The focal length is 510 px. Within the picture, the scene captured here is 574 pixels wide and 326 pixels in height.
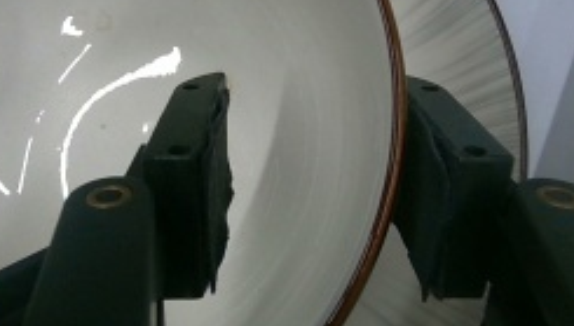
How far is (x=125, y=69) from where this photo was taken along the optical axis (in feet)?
0.506

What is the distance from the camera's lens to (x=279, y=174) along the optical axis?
0.465 feet

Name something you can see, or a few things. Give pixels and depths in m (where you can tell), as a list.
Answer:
- plate (467, 55): 0.124 m
- bowl (15, 34)

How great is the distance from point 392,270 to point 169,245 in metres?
0.066

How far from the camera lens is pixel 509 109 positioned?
4.56 inches

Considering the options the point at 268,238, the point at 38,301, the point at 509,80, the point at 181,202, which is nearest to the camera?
the point at 38,301

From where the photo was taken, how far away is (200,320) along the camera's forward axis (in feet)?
0.462

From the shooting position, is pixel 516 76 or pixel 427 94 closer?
pixel 427 94

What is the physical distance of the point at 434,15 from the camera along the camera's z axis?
0.423ft

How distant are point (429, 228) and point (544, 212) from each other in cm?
1.8

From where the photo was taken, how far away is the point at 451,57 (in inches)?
5.00

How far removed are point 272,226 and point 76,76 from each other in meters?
0.077

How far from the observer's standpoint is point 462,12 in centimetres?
12.4

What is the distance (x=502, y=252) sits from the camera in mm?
78

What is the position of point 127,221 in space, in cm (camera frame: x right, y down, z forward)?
(-2.2, 0.8, 6.9)

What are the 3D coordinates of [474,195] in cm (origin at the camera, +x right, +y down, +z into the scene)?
(2.9, 0.5, 7.8)

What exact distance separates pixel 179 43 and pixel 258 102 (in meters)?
0.030

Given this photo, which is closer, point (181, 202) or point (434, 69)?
point (181, 202)
